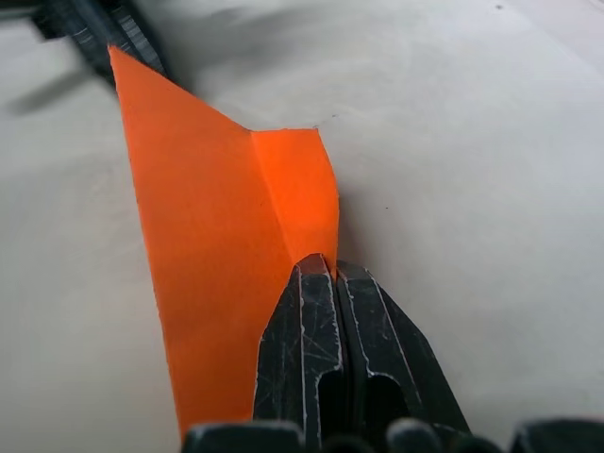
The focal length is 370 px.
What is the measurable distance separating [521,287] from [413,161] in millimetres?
61

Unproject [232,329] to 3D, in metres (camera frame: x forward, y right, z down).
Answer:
(0.093, -0.018, 0.027)

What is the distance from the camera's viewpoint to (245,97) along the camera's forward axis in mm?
172

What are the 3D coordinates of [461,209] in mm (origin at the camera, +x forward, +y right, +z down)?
(136, 59, -5)

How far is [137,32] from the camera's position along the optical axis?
15.5 centimetres

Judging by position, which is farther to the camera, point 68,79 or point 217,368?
point 68,79

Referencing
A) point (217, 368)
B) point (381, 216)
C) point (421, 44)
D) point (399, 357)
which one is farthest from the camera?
point (421, 44)

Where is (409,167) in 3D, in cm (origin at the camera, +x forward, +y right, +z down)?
(14.8, 4.3, -2.3)

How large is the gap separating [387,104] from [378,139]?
2.3cm

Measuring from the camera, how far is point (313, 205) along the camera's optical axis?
0.368 feet

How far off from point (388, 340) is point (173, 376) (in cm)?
5.0

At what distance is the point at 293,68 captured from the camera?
18.3 centimetres

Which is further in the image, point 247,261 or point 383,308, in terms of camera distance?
point 247,261

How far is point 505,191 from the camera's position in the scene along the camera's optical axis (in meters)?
0.140

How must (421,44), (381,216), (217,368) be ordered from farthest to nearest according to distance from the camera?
(421,44) > (381,216) > (217,368)

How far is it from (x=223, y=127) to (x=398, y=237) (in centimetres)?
7.3

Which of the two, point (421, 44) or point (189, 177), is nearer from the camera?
point (189, 177)

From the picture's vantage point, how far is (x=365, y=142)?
0.158 meters

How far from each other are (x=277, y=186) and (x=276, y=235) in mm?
18

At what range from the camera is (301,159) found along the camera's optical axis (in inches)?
4.71

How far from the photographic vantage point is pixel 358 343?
6.4 cm

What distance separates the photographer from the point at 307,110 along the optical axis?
0.169m

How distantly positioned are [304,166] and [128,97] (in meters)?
0.066
